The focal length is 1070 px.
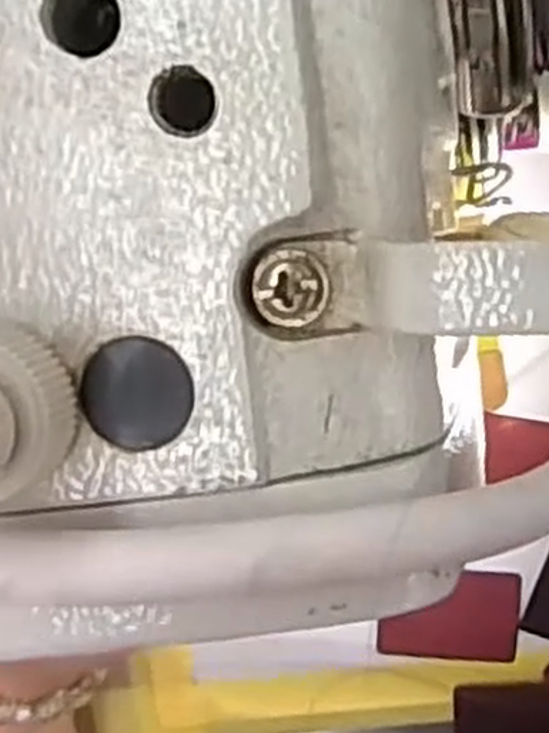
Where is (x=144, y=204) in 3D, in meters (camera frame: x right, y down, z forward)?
(-0.014, -0.018, 0.120)

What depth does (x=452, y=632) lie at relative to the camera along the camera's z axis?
1.282 ft

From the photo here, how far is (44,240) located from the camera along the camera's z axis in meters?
0.122

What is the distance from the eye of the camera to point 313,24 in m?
0.119

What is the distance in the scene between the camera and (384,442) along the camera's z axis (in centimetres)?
12.7

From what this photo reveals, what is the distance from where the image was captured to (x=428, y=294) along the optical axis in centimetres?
11.5

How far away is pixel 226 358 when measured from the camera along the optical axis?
0.122 metres

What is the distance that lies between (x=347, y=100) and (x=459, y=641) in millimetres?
306

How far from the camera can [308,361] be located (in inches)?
4.88

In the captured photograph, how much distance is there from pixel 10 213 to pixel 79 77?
0.055ft

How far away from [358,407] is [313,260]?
0.059 ft

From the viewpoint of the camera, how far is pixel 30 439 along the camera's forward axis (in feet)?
0.381

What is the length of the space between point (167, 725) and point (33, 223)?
1.085 feet

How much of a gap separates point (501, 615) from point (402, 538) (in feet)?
0.933

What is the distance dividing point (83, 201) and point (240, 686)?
0.321m

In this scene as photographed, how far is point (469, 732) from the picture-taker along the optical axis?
1.295ft

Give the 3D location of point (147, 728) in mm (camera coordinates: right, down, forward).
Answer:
(-47, 138, 416)

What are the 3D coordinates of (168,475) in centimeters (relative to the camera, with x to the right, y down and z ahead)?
(-1.2, 1.2, 12.4)
